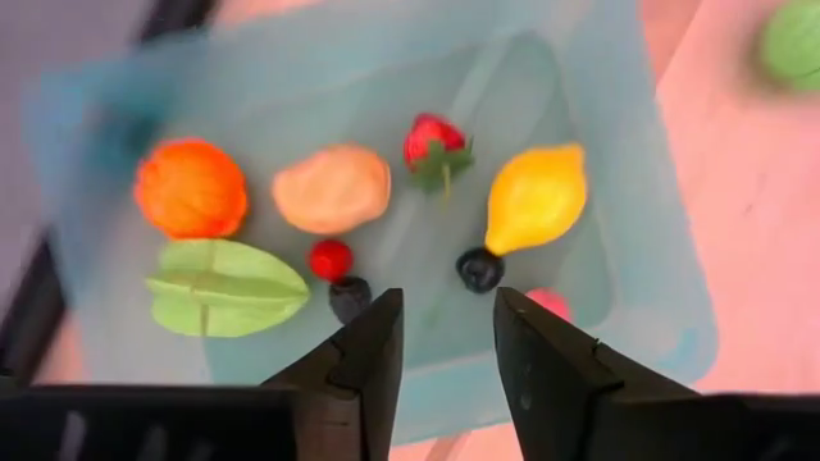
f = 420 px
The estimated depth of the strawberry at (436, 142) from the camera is 20 centimetres.
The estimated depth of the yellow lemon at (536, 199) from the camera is 18 centimetres.
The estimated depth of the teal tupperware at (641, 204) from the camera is 22 centimetres.
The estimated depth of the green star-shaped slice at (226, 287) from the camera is 20 centimetres.
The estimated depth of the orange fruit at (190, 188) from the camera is 20 centimetres.
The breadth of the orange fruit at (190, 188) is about 5 centimetres.
